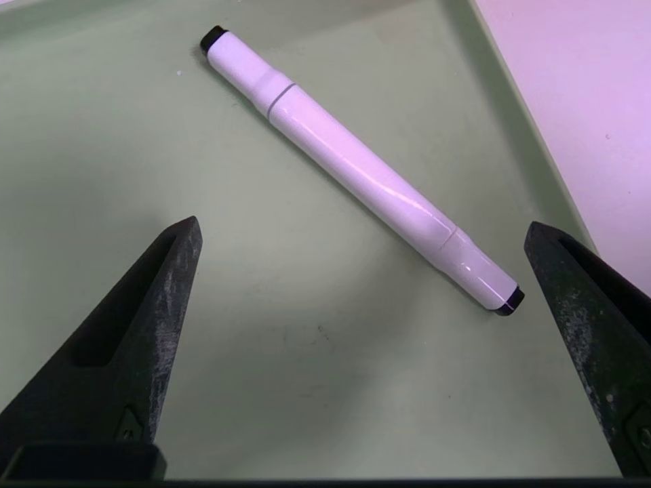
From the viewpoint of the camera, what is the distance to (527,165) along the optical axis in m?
0.179

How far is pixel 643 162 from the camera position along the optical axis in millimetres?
189

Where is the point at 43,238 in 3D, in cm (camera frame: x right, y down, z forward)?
(-10.1, -0.2, 15.7)

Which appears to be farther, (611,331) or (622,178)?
(622,178)

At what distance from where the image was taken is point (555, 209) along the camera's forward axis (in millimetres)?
176

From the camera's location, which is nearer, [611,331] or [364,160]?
[611,331]

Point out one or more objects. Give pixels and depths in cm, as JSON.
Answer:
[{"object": "white marker", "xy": [356, 165], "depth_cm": 15.8}]

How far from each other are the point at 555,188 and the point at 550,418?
0.298 feet

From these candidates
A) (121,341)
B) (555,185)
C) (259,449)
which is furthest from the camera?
(555,185)

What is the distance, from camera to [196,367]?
156 millimetres

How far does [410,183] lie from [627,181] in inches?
3.85

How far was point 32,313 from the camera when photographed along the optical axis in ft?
0.501

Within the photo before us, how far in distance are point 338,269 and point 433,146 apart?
64 mm

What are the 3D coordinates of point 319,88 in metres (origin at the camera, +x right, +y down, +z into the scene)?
(-0.002, -0.063, 0.176)

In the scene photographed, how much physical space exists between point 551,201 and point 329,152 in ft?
0.308

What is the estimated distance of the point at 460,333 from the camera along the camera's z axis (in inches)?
6.60

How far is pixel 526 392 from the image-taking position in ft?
0.548

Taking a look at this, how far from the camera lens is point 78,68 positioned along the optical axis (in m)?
0.167
